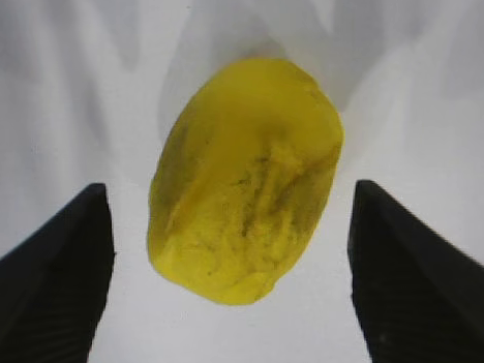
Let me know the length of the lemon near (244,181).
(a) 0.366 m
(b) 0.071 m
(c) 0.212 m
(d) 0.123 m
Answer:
b
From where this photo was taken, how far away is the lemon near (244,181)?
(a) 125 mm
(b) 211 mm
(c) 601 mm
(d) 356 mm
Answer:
a
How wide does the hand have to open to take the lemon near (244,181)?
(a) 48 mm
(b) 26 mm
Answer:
a
